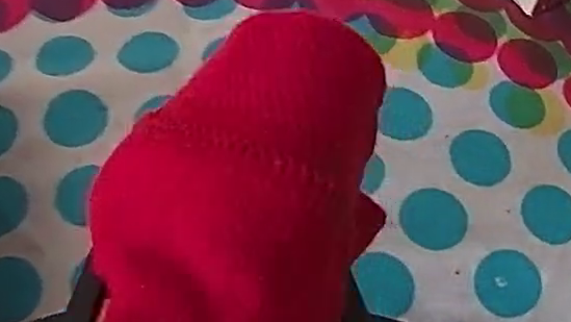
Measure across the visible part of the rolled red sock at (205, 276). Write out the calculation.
Physical span ≈ 3.8 cm
Opposite edges: (95, 271), (346, 283)
Span in pixels = √((346 - 95)² + (283 - 271)²) = 251 px
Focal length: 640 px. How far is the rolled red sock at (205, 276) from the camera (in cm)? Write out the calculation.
Distance from the camera = focal length · physical span / span in pixels = 640 · 3.8 / 251 = 9.7 cm
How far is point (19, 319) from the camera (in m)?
0.189
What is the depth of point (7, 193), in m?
0.220
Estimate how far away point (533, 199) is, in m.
0.209
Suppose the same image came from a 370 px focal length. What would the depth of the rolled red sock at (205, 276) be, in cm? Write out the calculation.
Distance from the camera = focal length · physical span / span in pixels = 370 · 3.8 / 251 = 5.6 cm
